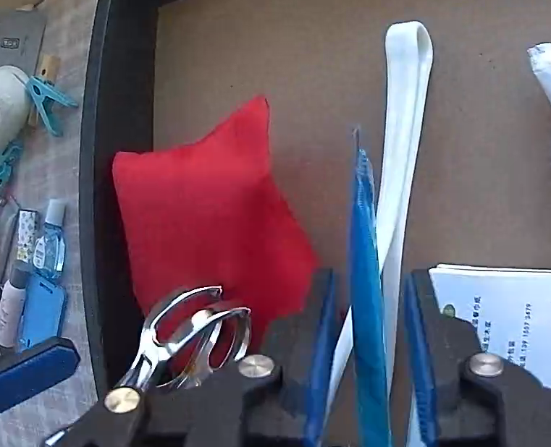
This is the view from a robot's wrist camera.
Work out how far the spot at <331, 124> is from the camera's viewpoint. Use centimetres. About 20.2 centimetres from the camera.
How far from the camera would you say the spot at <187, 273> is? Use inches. The depth is 7.3 inches.
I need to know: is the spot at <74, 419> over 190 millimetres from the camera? Yes.
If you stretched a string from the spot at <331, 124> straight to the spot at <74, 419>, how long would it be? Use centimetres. Around 26.9 centimetres.
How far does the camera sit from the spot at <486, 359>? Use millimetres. It's about 78 millimetres away.
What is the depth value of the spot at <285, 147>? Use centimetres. Roughly 21.1 centimetres.
